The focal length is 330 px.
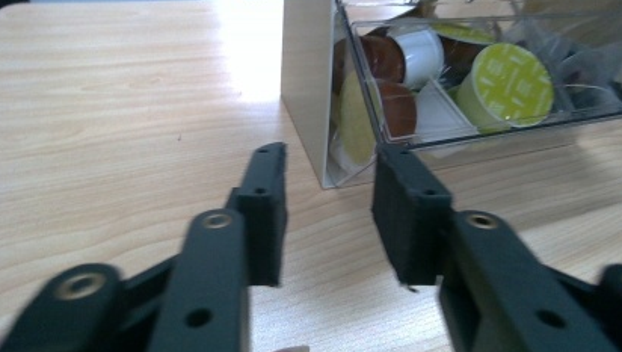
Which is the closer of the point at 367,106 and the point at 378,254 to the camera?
the point at 367,106

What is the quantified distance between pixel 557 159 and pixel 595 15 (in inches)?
4.60

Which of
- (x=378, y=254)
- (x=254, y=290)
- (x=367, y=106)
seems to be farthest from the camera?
(x=378, y=254)

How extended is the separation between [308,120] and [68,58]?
0.27m

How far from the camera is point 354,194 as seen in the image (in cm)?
24.4

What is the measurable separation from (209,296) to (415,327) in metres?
0.16

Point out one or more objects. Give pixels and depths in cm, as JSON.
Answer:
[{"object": "green capsule lid", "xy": [511, 83], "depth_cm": 19.3}]

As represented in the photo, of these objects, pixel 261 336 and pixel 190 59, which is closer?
pixel 261 336

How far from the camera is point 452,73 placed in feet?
0.72

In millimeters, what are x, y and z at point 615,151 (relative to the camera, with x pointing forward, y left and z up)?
(312, -291, 23)

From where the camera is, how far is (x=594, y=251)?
0.758ft

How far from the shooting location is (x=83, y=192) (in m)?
0.22

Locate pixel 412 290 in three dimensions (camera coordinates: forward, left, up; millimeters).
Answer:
(196, -61, -69)

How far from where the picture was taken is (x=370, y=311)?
7.34 inches

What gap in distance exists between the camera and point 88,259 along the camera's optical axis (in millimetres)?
191

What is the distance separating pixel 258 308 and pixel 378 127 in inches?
4.62

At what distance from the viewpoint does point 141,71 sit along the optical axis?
1.064 feet

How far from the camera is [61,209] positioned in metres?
0.21
